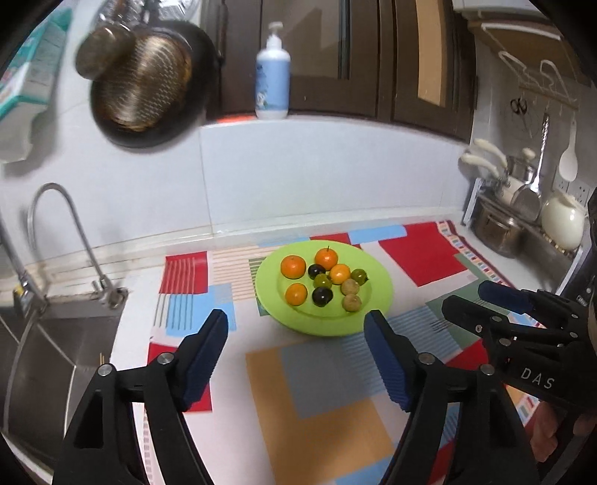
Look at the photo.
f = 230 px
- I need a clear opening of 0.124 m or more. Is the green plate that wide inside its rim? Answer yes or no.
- yes
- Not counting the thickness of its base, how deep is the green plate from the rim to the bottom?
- roughly 0.014 m
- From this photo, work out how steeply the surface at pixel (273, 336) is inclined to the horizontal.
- roughly 0 degrees
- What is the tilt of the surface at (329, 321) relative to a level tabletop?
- roughly 19 degrees
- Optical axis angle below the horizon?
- roughly 33 degrees
